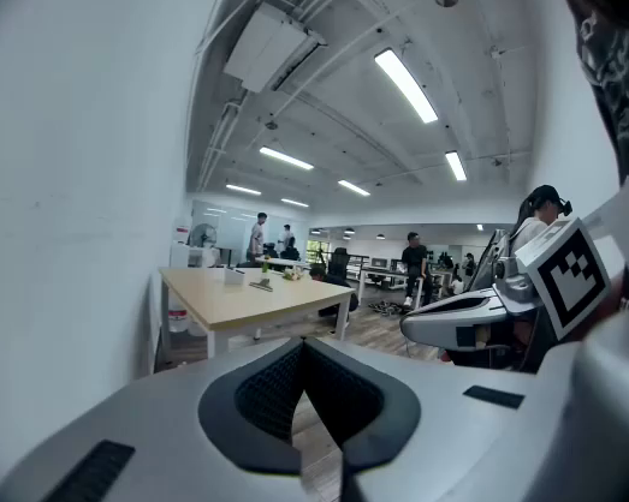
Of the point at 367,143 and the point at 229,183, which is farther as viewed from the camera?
the point at 229,183

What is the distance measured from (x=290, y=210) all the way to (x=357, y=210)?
2338 millimetres

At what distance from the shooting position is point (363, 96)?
2.388 meters

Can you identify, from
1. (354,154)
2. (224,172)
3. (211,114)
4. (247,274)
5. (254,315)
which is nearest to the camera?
(254,315)

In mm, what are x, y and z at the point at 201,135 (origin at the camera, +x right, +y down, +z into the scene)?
(-2589, -2710, 3334)

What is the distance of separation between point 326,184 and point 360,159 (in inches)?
78.15

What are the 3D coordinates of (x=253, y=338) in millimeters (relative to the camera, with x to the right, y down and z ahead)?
(-678, 986, 1866)

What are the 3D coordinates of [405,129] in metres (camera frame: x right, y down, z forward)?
(1.832, -2.391, 3.007)

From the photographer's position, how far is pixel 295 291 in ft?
3.362

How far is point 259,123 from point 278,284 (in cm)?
381.9

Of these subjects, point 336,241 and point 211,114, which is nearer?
point 211,114

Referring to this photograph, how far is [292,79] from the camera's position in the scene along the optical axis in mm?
2033

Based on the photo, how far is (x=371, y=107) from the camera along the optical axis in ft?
8.582

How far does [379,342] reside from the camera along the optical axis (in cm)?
218.7

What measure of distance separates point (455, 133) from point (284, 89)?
320.9 centimetres

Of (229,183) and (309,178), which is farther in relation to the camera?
(309,178)

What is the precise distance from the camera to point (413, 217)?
534.0cm

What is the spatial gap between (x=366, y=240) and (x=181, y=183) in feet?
17.885

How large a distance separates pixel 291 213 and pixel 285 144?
7.979 ft

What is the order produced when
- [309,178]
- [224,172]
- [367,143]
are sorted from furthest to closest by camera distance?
1. [309,178]
2. [224,172]
3. [367,143]

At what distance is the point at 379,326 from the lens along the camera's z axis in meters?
2.758

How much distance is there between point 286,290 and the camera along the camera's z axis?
101.8 cm

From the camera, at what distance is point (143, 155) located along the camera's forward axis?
0.512 meters
